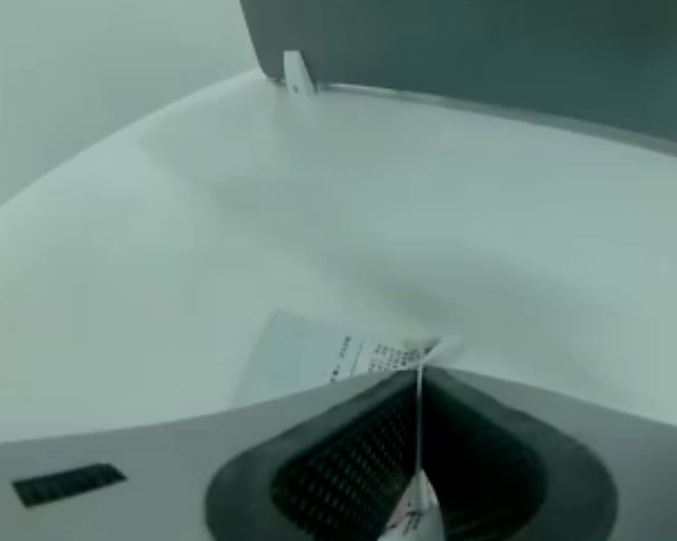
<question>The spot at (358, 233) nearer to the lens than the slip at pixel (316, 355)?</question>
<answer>no</answer>
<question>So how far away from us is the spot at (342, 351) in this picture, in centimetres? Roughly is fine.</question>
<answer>15 cm</answer>
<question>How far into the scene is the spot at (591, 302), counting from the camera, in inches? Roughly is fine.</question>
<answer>5 in</answer>
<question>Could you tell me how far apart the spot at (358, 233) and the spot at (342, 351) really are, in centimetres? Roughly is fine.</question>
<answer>8 cm</answer>
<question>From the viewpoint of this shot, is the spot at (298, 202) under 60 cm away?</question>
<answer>yes</answer>
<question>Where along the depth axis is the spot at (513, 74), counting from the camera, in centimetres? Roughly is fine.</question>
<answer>21 cm</answer>
